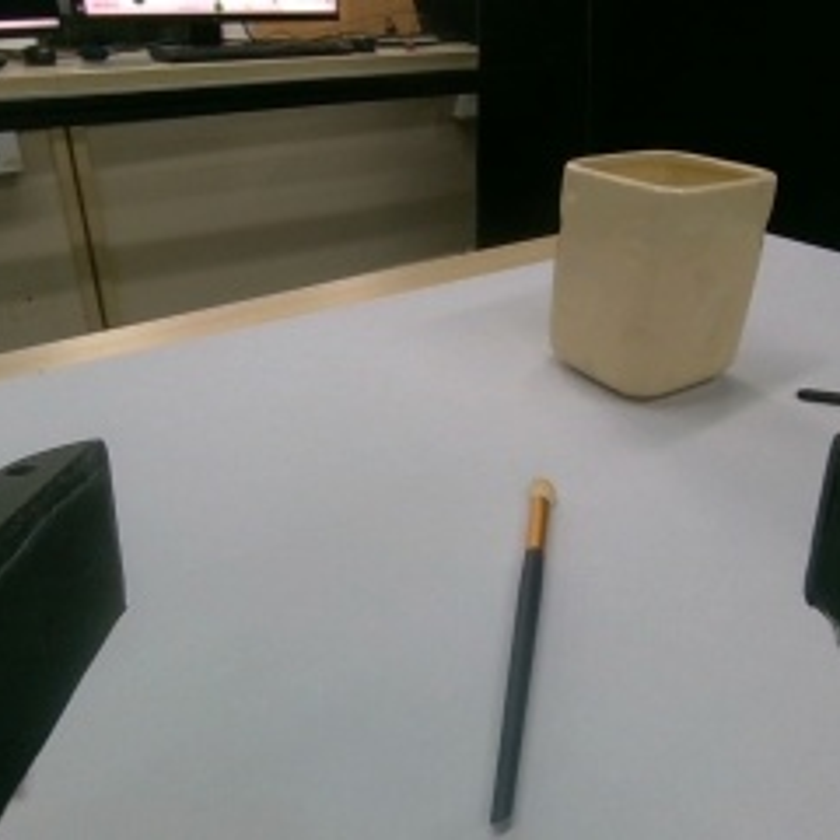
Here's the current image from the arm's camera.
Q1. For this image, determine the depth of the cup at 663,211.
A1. 34.5 centimetres

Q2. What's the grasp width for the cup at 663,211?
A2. 9.8 centimetres

